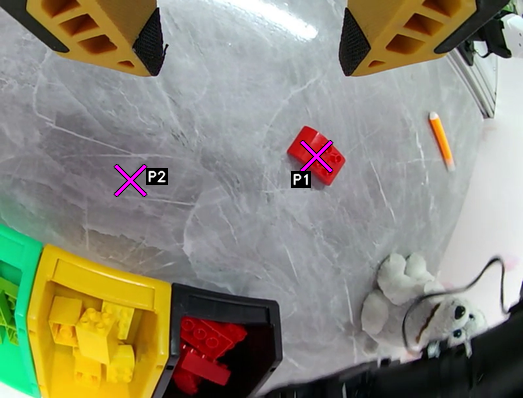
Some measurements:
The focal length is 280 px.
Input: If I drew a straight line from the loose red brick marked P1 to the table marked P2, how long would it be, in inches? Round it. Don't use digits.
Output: Seven inches
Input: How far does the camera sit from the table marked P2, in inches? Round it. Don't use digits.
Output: Eight inches
